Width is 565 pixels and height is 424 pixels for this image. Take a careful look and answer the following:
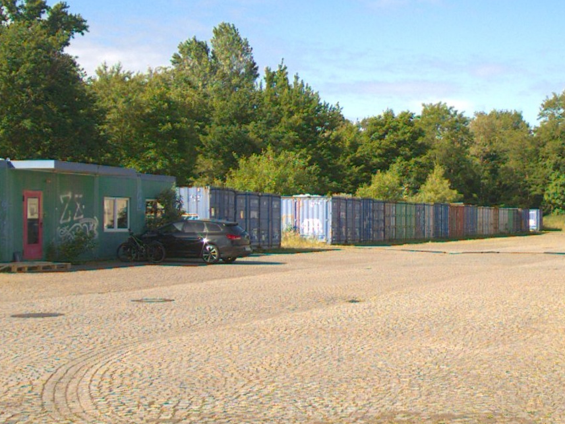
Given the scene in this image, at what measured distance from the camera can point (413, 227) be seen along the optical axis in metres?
73.7

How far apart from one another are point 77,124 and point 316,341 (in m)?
58.0

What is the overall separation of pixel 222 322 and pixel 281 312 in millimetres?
2114

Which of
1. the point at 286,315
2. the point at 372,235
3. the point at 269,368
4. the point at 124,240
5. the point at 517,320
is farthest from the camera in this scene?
the point at 372,235

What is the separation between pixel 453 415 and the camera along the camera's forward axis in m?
8.20

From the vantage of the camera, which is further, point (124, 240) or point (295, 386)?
point (124, 240)

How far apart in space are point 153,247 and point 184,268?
8.17 feet

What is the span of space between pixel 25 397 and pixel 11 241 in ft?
78.7

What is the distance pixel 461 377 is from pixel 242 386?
6.75 ft

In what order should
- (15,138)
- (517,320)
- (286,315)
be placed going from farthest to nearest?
(15,138), (286,315), (517,320)

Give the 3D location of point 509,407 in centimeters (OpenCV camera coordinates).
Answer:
(183, 150, 845)

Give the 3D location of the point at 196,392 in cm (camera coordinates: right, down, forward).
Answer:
(-76, 154, 963)

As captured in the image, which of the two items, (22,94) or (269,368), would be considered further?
(22,94)

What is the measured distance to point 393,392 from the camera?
9267mm

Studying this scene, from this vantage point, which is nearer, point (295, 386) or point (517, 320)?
point (295, 386)

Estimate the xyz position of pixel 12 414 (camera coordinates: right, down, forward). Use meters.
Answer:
(-2.13, 1.53, 8.72)

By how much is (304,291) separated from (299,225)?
3589 centimetres

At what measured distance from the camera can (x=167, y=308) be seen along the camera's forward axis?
61.4 ft

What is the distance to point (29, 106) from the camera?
69200 millimetres

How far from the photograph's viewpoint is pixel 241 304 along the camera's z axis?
19.6m

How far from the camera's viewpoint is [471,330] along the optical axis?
1382 cm

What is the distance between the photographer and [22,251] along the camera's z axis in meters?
33.2

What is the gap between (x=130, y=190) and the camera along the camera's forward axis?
3940 centimetres
